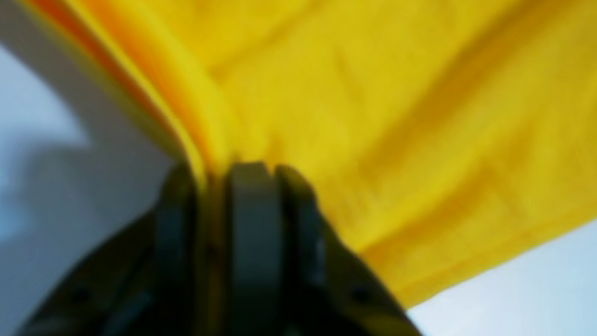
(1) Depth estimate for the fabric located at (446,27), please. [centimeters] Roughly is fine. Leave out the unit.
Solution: 13
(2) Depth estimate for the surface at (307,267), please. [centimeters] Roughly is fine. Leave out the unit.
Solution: 9
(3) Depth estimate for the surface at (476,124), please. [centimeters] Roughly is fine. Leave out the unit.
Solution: 13
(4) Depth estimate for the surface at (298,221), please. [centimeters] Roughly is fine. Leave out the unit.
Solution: 10
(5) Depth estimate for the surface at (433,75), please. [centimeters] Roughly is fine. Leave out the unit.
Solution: 13
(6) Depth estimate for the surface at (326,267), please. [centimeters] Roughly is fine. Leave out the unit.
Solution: 9
